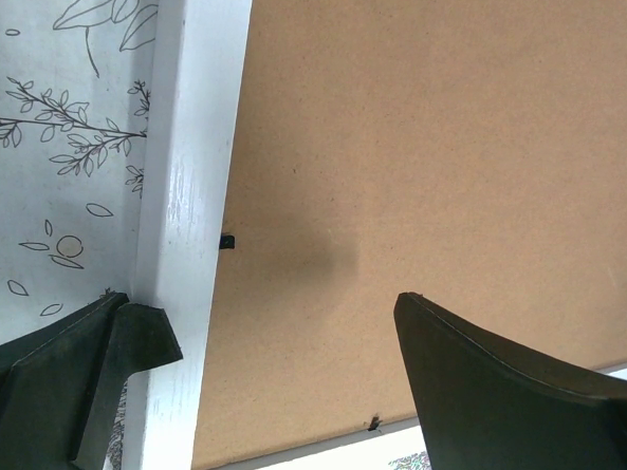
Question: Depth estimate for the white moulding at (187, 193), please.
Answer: 0.128 m

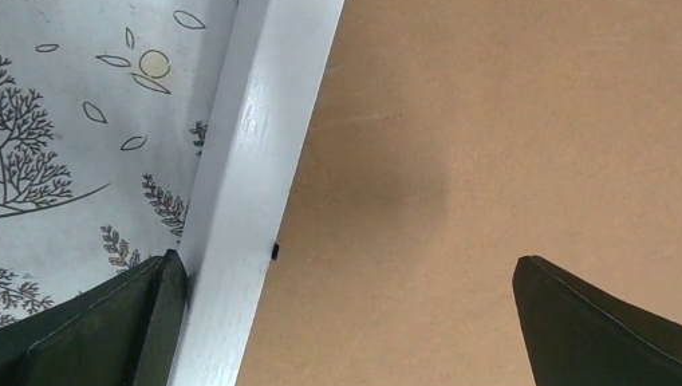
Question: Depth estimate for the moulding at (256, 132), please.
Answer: 0.142 m

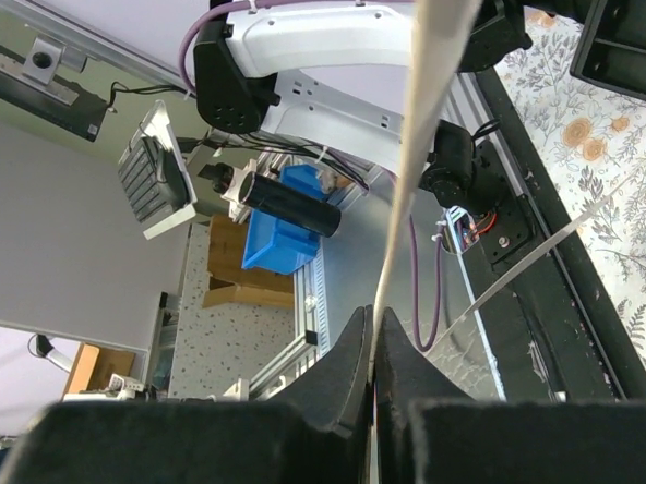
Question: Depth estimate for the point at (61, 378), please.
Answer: 2.920 m

